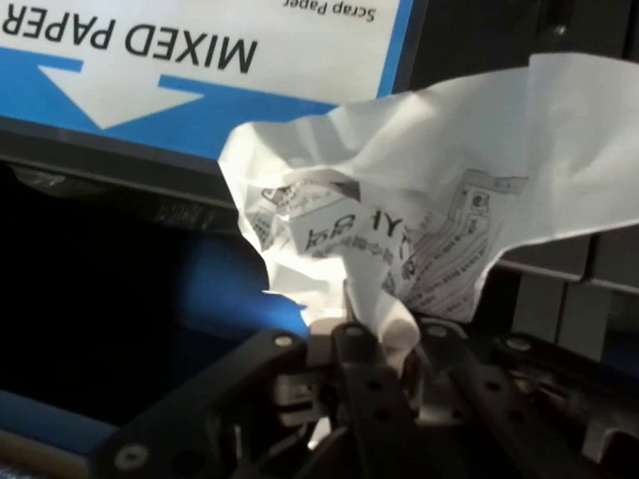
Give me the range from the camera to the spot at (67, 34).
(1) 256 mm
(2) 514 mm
1
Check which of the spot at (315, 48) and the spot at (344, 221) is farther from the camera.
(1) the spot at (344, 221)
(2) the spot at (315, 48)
2
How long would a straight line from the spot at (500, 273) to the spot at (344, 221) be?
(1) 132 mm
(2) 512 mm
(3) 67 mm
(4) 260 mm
1
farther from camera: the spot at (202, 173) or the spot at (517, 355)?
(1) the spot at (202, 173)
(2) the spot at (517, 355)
1
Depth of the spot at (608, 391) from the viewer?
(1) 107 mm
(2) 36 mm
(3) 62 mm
1
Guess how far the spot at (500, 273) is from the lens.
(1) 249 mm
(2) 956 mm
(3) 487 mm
1
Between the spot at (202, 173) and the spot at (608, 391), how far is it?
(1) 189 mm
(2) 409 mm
1
